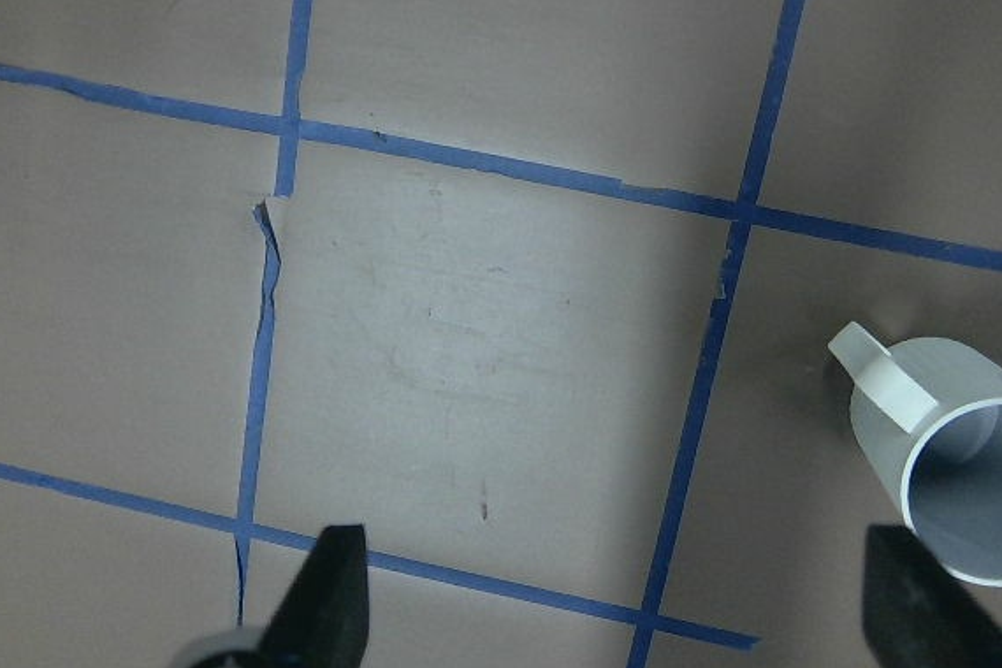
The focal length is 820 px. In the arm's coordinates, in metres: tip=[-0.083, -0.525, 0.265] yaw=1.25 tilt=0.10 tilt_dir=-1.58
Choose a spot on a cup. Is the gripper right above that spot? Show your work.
Cup: at (992, 473)
Spot straight below the gripper: (622, 286)
Offset right in the picture: about 0.181 m
Offset up in the picture: about -0.092 m
Picture right, in the arm's axes = (cos(yaw), sin(yaw)) = (cos(1.25), sin(1.25)) = (0.315, 0.949)
Picture up, in the arm's axes = (-sin(yaw), cos(yaw)) = (-0.949, 0.315)
Move = offset right * picture right + offset up * picture up = 0.181 * (0.315, 0.949) + (-0.092) * (-0.949, 0.315) = (0.144, 0.143) m
Goal = tip + move = (-0.083, -0.525) + (0.144, 0.143) = (0.061, -0.382) m
Distance to move = sqrt(0.144^2 + 0.143^2) = 0.203 m
Lined up (within 0.02 m)? 0.203 >= 0.02, so no
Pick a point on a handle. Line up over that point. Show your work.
Handle: at (886, 385)
Spot straight below the gripper: (622, 286)
Offset right in the picture: about 0.111 m
Offset up in the picture: about -0.029 m
Picture right, in the arm's axes = (cos(yaw), sin(yaw)) = (cos(1.25), sin(1.25)) = (0.315, 0.949)
Picture up, in the arm's axes = (-sin(yaw), cos(yaw)) = (-0.949, 0.315)
Move = offset right * picture right + offset up * picture up = 0.111 * (0.315, 0.949) + (-0.029) * (-0.949, 0.315) = (0.062, 0.096) m
Goal = tip + move = (-0.083, -0.525) + (0.062, 0.096) = (-0.021, -0.429) m
Distance to move = sqrt(0.062^2 + 0.096^2) = 0.114 m
Lined up already (within 0.02 m)? 0.114 >= 0.02, so no
